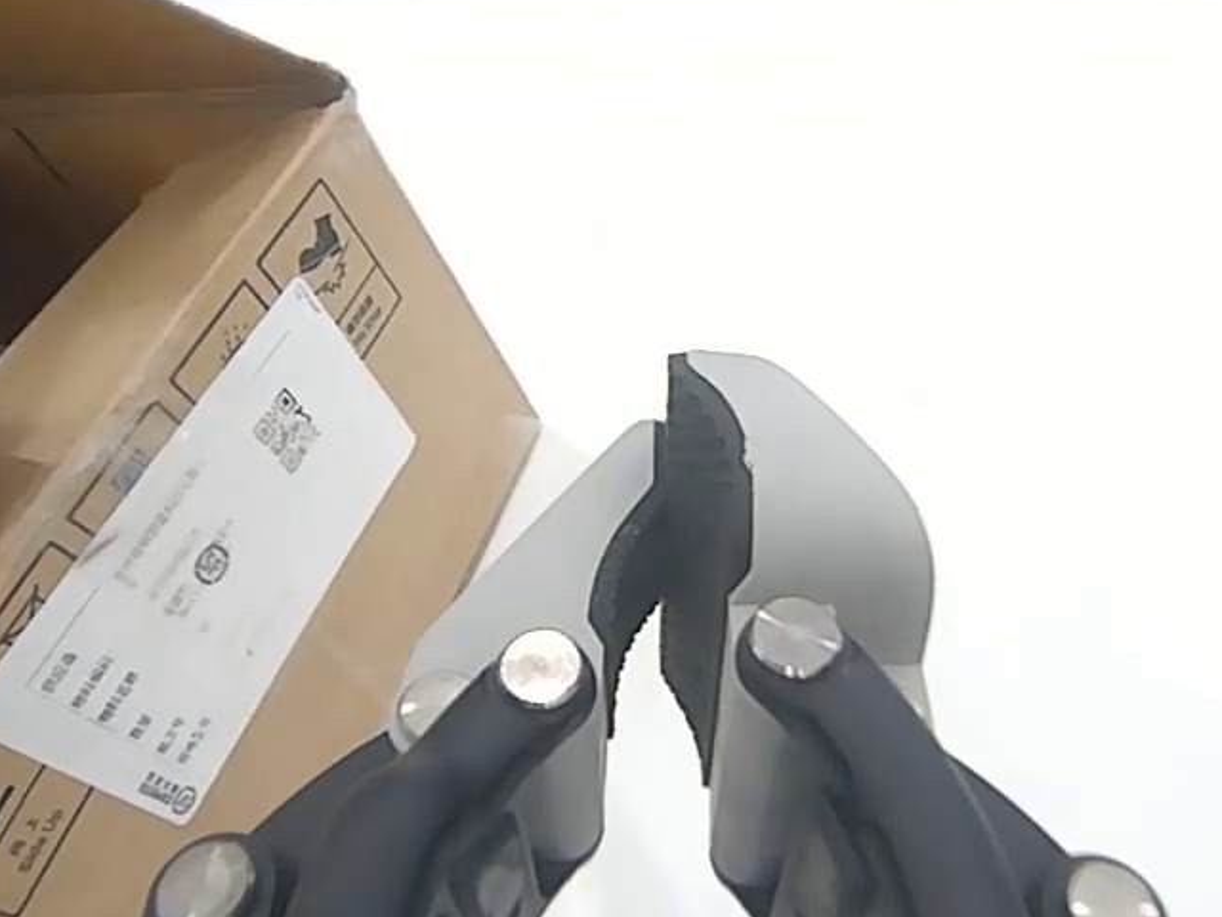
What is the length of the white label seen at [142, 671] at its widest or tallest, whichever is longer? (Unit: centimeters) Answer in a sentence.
From one end to the other, the white label seen at [142, 671] is roughly 12.4 cm.

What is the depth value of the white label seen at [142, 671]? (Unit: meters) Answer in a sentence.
From the viewpoint of this photo, the white label seen at [142, 671] is 0.218 m away.

